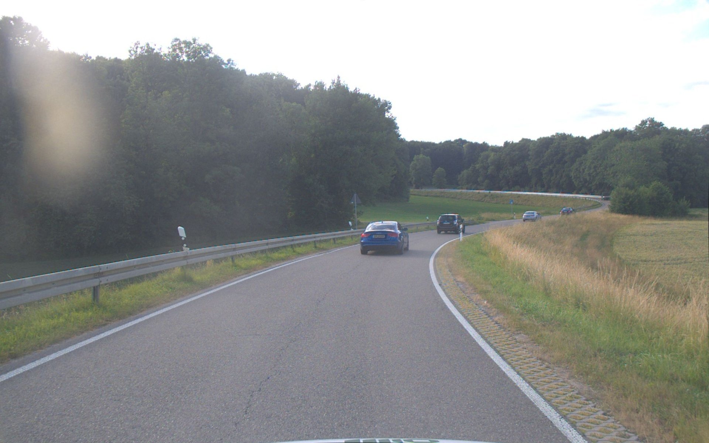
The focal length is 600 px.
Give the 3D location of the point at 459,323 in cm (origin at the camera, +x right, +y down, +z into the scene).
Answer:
(152, 155, 917)

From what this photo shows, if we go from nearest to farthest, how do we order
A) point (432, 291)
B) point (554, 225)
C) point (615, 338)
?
point (615, 338), point (432, 291), point (554, 225)

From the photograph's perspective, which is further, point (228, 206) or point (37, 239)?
point (228, 206)

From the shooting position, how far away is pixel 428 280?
1566 centimetres

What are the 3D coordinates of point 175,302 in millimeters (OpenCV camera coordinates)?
(-3473, 1513, 11231)

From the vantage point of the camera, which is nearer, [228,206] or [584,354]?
[584,354]

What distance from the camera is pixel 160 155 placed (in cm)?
6917

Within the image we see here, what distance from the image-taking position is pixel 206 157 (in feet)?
239

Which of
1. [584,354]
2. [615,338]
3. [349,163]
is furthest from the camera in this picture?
[349,163]

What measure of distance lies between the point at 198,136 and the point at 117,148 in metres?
13.5

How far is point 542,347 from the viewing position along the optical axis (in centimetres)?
786

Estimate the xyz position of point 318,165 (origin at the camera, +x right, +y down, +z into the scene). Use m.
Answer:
(-5.55, -6.68, 79.91)

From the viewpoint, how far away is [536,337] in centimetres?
838

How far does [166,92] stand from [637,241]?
53177mm

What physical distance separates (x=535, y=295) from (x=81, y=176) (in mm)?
62484

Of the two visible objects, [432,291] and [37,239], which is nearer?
[432,291]

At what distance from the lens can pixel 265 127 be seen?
242 feet

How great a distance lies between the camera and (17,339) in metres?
7.12

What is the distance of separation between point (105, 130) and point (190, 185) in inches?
565

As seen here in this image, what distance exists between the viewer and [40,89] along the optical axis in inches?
2622

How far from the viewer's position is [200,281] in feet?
45.7

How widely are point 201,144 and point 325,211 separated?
60.3 feet

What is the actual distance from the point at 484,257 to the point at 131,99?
5313 cm
